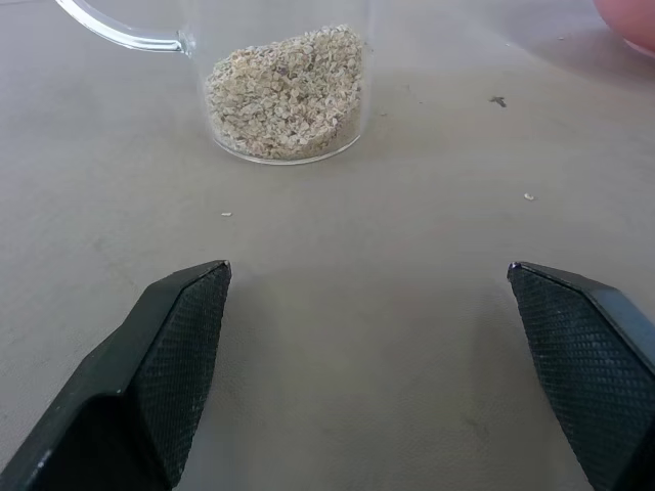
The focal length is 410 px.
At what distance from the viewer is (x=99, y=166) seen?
139 millimetres

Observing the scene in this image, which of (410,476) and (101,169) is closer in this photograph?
(410,476)

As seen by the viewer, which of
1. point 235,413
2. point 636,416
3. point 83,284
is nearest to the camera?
point 636,416

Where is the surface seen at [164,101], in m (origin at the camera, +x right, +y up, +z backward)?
(-0.069, 0.061, -0.168)

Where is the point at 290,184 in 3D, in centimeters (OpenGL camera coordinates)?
(-1.3, 2.1, -13.4)

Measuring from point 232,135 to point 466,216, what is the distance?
8.3 cm

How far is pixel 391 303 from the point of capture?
10.3 centimetres

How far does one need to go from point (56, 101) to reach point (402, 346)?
0.171 m

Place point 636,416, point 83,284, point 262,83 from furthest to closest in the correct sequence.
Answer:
point 262,83, point 83,284, point 636,416

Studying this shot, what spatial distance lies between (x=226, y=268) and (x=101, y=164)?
71mm

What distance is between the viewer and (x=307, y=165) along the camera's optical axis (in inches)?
5.58

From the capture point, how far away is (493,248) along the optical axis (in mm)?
115

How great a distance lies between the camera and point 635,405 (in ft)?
0.200

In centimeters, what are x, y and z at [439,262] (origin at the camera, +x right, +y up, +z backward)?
(3.0, -0.4, -11.2)

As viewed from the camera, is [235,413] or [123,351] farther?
[235,413]

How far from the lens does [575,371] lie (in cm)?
7.3

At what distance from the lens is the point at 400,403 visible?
8.9 centimetres

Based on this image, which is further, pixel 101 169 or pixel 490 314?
pixel 101 169

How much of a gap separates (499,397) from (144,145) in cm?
14.0

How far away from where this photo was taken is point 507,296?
0.349 feet

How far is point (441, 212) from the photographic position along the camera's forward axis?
0.125 metres

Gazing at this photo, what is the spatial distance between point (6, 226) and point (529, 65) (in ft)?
0.734

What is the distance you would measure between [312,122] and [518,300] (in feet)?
0.284
